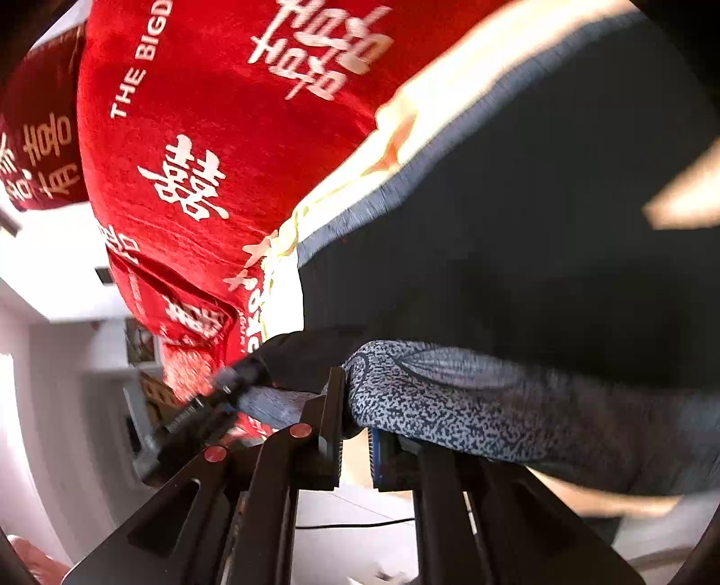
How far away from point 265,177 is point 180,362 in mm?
1409

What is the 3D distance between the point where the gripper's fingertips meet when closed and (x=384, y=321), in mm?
163

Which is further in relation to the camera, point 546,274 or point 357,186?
point 357,186

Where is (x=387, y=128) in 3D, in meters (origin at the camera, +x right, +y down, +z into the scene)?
(0.041, -0.224, 0.302)

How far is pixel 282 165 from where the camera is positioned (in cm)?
39.8

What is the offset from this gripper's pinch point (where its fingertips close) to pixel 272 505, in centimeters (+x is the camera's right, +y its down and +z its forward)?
(-2.0, 1.0, -7.8)

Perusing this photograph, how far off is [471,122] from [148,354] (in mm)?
3472

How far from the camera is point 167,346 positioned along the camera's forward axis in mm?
1395

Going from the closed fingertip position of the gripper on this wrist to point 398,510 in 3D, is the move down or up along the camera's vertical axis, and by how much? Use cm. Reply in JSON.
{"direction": "down", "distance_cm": 80.9}

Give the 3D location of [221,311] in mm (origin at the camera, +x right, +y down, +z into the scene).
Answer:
(-531, 26, 1018)

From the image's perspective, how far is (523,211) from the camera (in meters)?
0.167

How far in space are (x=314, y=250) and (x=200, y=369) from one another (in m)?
1.371

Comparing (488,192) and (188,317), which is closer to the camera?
(488,192)

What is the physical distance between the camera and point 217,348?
128.3 centimetres

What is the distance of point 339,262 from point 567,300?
286mm

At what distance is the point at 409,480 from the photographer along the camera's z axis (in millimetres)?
68

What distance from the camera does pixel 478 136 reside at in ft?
0.636

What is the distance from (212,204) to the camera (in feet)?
1.528

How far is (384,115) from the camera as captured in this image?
0.292 m

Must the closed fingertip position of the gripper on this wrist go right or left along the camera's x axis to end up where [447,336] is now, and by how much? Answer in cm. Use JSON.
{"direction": "right", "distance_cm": 7.5}

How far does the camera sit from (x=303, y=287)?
446 mm

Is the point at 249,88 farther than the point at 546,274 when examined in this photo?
Yes

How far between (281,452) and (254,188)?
471 millimetres

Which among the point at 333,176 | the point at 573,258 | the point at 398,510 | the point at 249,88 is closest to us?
the point at 573,258

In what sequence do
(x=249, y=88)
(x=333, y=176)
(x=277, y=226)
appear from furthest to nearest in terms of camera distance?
(x=277, y=226)
(x=333, y=176)
(x=249, y=88)

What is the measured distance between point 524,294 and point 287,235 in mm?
455

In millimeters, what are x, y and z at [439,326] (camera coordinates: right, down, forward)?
(72, 18, 229)
